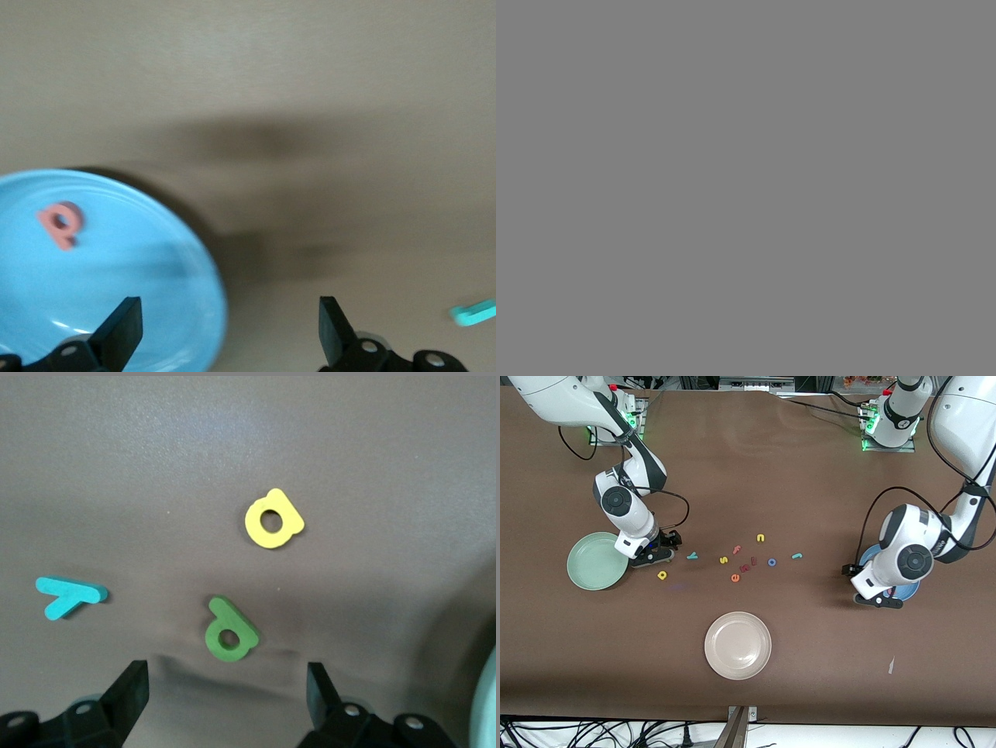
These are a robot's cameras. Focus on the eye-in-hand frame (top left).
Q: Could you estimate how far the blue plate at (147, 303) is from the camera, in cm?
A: 23 centimetres
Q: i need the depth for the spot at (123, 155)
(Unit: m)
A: 0.20 metres
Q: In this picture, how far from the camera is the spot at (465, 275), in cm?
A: 23 centimetres
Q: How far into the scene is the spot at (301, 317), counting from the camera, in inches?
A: 9 inches
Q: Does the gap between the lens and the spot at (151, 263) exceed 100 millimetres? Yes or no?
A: yes
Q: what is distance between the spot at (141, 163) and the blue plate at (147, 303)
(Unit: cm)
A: 11 centimetres
